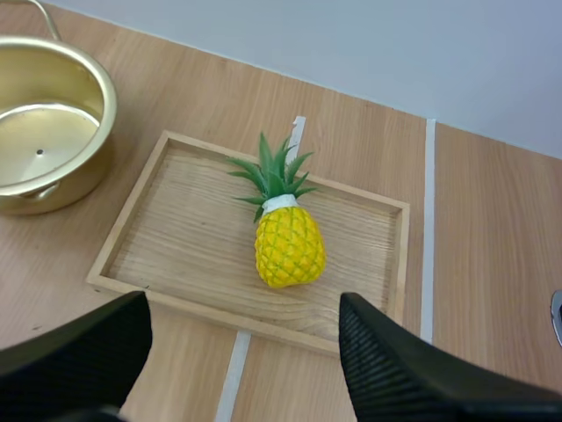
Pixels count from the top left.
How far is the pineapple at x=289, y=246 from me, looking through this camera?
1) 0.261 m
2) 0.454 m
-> 1
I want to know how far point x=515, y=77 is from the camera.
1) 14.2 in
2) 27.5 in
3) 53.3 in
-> 1
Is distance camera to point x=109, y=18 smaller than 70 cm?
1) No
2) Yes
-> 2
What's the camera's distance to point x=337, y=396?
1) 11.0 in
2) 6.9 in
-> 1
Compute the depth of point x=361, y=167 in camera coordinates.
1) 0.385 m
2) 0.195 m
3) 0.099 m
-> 1
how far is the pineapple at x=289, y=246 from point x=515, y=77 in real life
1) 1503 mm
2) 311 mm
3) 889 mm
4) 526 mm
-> 2
